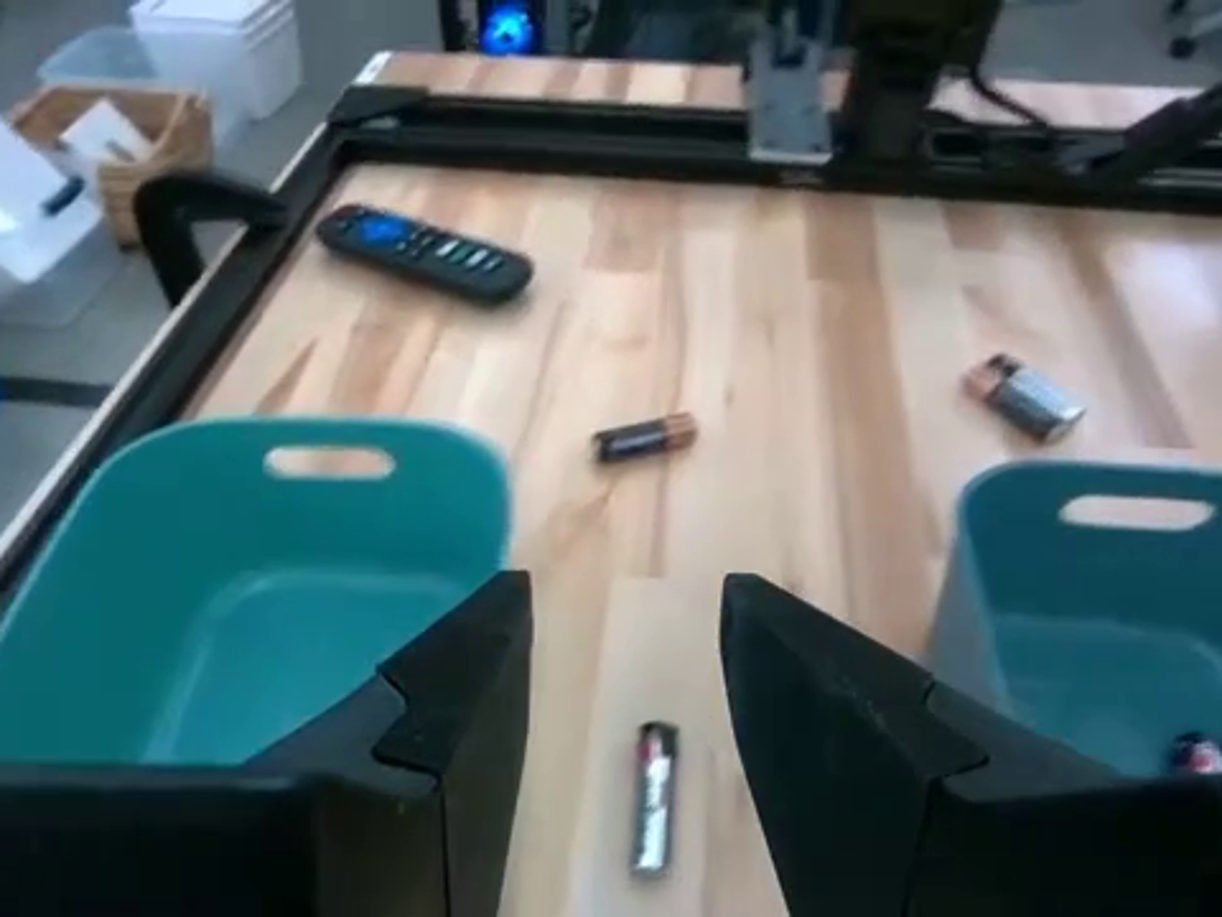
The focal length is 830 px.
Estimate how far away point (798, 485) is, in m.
0.378
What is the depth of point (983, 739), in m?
0.063
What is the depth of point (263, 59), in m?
2.373
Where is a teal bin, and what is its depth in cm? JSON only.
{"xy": [238, 576], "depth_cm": 33.6}
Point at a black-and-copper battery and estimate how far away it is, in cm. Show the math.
Position in the image: (1009, 385)
Edge pixels: (980, 364), (1068, 429)
Size in pixels = sqrt((1068 - 980)^2 + (429 - 364)^2) = 109 px
Physical size: about 5.1 cm
Distance from the camera = focal length * physical size / size in pixels = 830 * 5.1 / 109 = 38.8 cm
